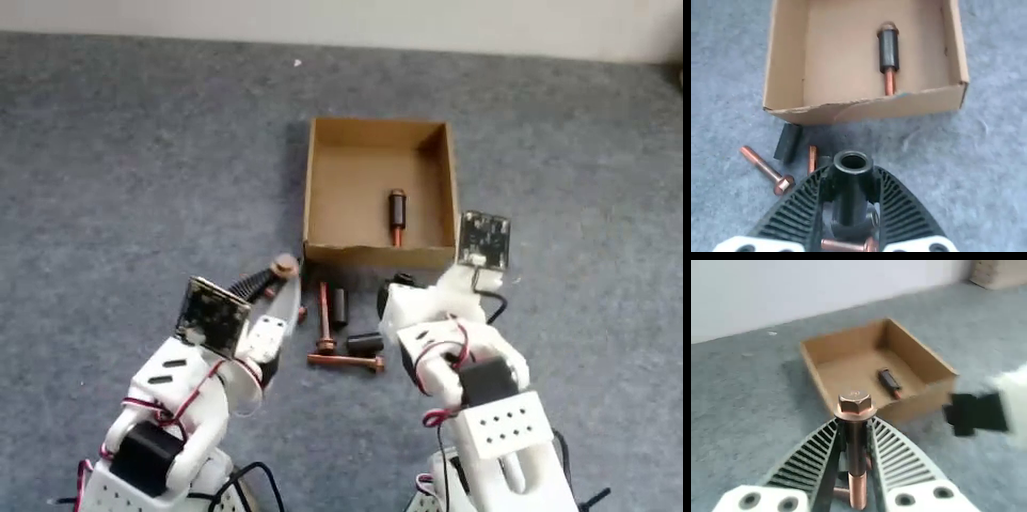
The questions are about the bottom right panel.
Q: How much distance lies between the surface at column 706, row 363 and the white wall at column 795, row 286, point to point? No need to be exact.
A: 20 centimeters
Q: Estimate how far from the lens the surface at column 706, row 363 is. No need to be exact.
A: 38 centimeters
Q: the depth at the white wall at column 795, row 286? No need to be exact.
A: 44 centimeters
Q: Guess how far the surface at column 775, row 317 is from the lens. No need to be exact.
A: 46 centimeters
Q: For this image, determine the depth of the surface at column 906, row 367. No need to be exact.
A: 36 centimeters
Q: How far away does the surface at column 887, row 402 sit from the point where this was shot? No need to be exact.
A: 31 centimeters
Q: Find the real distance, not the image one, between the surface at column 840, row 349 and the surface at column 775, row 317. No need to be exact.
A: 17 centimeters
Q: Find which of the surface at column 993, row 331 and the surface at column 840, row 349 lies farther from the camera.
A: The surface at column 993, row 331
